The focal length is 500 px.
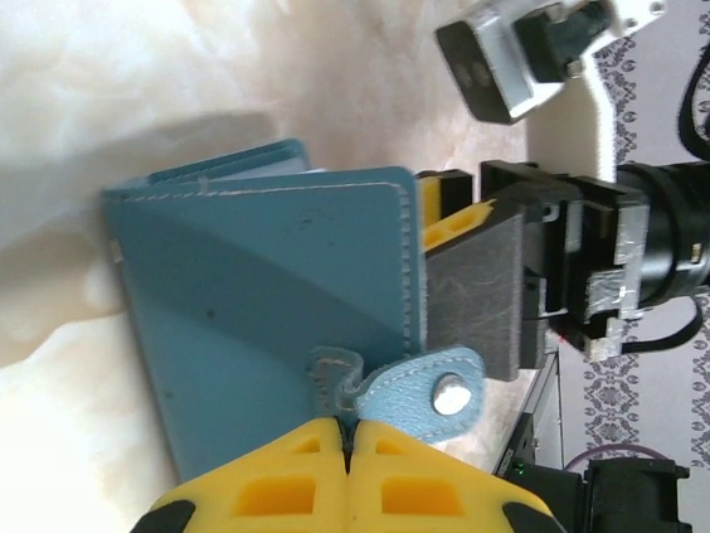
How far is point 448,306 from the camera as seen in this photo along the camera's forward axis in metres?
0.156

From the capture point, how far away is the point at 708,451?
2.164 ft

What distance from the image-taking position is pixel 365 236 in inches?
3.94

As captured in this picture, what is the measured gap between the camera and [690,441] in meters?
0.667

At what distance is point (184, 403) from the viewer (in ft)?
0.438

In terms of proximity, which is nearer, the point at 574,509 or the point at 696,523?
the point at 696,523

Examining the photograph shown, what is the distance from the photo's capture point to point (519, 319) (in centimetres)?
16.3

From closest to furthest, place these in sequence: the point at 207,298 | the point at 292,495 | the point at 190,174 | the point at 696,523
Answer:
the point at 292,495, the point at 207,298, the point at 190,174, the point at 696,523

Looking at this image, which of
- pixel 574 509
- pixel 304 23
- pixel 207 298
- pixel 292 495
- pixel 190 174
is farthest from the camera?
pixel 574 509

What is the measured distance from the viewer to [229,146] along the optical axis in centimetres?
17.0

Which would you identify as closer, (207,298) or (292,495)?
(292,495)

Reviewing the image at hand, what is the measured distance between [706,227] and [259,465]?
0.192 meters

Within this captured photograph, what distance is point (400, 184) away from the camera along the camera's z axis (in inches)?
3.77

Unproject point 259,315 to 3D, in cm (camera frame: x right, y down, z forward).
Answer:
(-2.2, 1.1, 11.4)

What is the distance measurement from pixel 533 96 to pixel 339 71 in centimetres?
9.6

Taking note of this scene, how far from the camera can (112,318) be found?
13.3 cm

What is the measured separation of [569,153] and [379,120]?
4.27 inches

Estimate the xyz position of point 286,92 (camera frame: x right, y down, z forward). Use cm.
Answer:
(-2.7, -6.9, 19.6)

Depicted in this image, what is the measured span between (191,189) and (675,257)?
0.176 meters

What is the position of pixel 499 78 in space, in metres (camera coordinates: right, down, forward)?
(0.049, -0.064, 0.170)

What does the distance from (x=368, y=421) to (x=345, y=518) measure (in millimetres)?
30

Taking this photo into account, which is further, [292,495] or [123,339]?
[123,339]

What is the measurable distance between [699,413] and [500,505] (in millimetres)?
750
